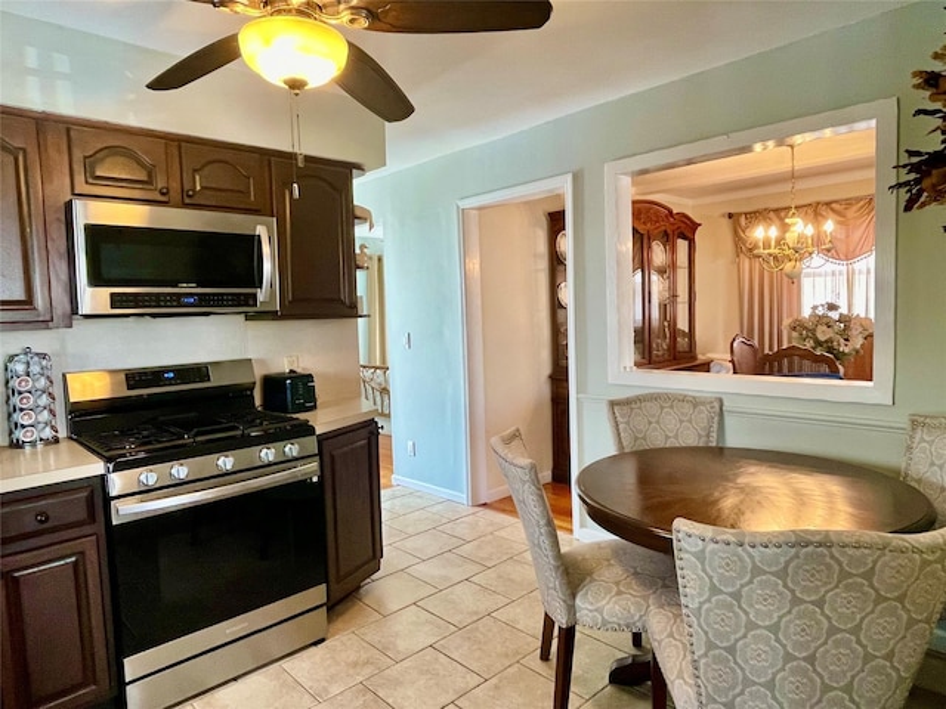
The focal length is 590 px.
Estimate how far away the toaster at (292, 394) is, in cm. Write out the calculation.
Opposite edges: (261, 393), (316, 393)
True size ≈ 27.8 cm
Size in the image = 316 − 261 = 55 px
Distance = focal length × true size ÷ size in the image = 590 × 27.8 ÷ 55 = 298.2 cm
